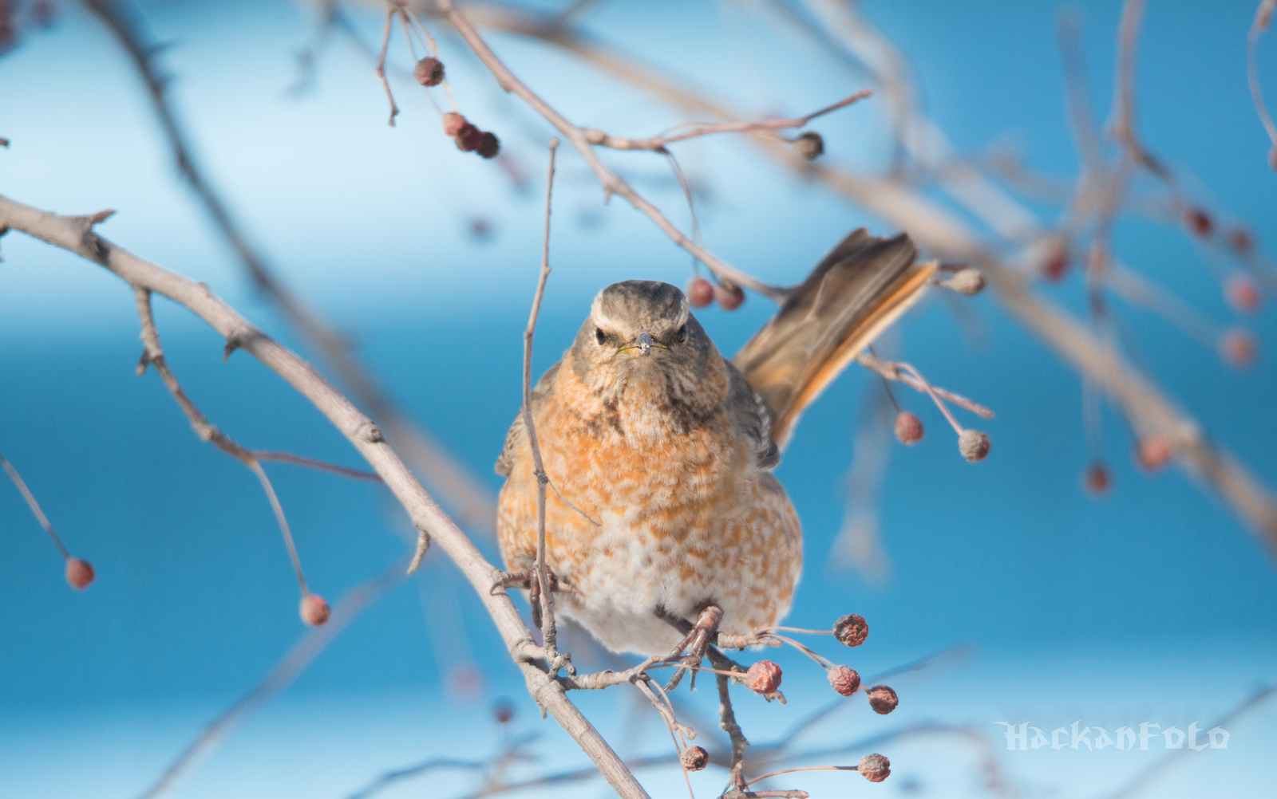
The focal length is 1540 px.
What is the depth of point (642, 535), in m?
0.507
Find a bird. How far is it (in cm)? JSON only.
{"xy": [683, 450], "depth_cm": 51.6}
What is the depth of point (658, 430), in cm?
51.6
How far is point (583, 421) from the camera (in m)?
0.520
